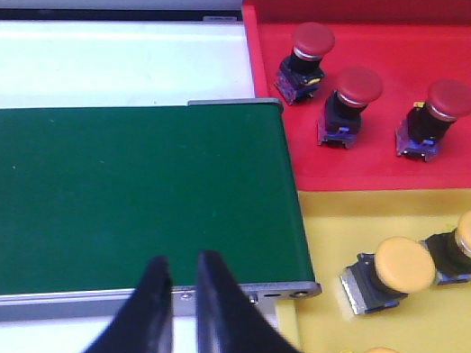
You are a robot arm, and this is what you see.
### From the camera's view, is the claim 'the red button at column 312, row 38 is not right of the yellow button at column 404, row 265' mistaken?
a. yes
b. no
b

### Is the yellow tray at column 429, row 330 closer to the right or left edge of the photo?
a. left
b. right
b

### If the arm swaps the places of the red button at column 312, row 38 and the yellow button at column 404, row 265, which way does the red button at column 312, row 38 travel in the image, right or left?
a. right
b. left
a

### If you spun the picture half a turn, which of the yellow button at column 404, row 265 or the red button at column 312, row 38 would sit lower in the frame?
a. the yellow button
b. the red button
b

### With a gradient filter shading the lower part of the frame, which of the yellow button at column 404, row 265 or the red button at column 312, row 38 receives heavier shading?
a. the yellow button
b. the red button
a

